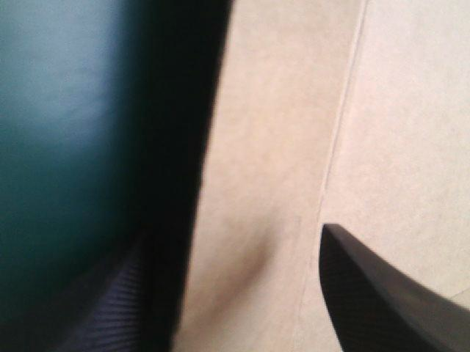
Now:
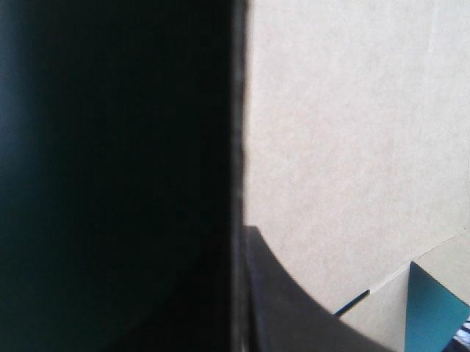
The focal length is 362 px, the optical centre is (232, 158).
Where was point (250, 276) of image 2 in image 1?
on the gripper
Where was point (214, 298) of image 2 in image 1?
on the gripper
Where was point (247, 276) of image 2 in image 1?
on the gripper
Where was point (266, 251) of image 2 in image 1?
on the gripper
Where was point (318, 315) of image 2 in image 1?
on the gripper
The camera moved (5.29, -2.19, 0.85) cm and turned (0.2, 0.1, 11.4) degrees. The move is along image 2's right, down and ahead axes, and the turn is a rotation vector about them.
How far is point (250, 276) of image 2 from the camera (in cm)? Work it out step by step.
In image 1: it moves with the camera, so can't triangulate
Depth by eye ≈ 8.5 cm
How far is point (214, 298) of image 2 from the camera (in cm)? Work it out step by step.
In image 1: it moves with the camera, so can't triangulate
Depth by eye ≈ 7.6 cm
